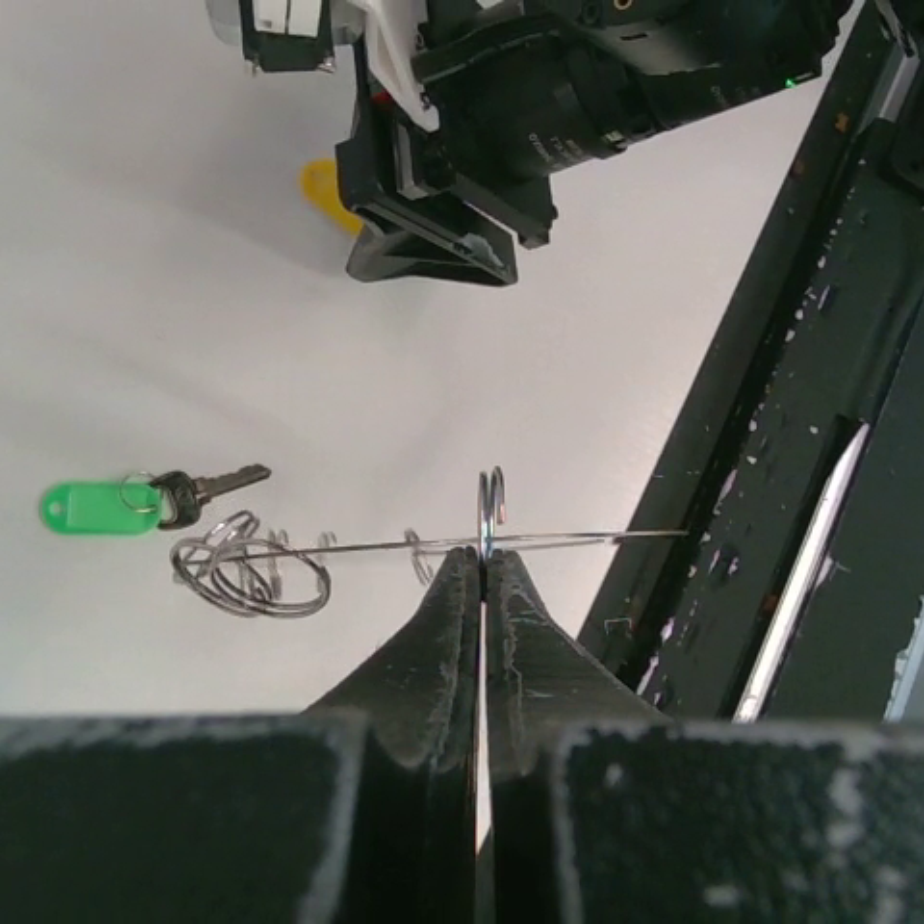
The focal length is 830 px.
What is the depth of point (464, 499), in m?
0.38
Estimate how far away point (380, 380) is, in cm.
38.4
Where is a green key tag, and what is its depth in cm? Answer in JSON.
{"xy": [89, 509], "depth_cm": 34.7}
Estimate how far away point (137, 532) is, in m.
0.35
